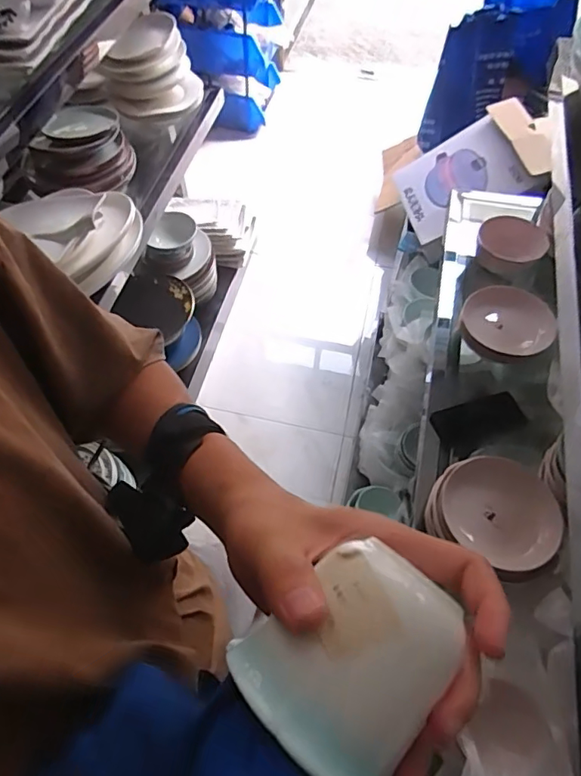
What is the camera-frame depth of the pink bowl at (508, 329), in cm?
101.7
